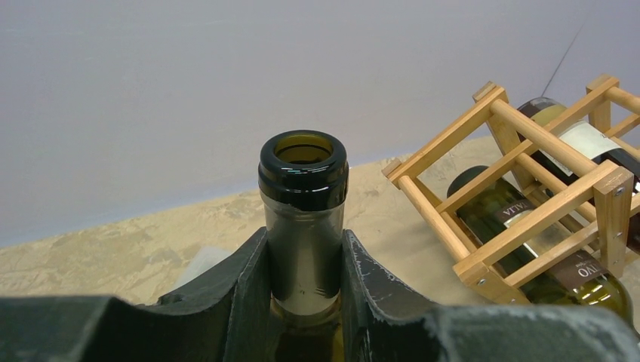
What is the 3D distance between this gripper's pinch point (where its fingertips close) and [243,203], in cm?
35.4

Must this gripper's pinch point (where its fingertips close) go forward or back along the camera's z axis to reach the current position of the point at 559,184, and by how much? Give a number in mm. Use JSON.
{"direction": "forward", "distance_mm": 168}

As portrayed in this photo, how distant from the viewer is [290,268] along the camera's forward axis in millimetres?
115

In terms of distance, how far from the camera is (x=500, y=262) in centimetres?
33.4

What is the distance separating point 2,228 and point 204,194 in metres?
0.232

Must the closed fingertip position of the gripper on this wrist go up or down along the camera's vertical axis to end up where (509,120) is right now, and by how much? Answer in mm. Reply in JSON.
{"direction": "up", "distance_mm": 76}

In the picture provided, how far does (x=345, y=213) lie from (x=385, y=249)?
8.2 centimetres

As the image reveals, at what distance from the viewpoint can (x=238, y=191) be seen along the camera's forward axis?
50.0cm

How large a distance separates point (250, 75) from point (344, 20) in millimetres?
137

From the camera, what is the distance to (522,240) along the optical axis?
0.753 ft

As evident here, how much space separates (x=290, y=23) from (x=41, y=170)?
33.3cm

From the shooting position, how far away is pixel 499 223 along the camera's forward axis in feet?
1.188

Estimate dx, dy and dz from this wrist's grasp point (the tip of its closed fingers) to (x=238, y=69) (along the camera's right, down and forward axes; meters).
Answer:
(-0.097, -0.161, 0.244)

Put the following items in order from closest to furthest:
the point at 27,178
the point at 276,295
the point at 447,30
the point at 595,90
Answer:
the point at 276,295 < the point at 595,90 < the point at 27,178 < the point at 447,30

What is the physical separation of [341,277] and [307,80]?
0.360 meters

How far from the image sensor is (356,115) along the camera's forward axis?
0.516 meters

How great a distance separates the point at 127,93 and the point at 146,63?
4.1cm

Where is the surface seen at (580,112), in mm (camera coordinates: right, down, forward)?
(268, -73, 336)

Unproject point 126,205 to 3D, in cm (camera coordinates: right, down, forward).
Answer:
(-26.9, 3.2, 44.0)

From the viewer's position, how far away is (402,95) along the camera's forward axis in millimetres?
531

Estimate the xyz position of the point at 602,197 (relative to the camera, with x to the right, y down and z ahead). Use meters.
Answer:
(0.180, 0.010, 0.208)

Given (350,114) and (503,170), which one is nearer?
(503,170)

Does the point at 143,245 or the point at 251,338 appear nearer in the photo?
the point at 251,338

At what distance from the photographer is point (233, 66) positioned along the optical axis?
1.273 feet

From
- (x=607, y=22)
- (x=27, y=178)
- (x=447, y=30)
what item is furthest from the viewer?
(x=607, y=22)

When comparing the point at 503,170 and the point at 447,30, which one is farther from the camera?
the point at 447,30

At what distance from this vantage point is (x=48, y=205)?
1.296ft
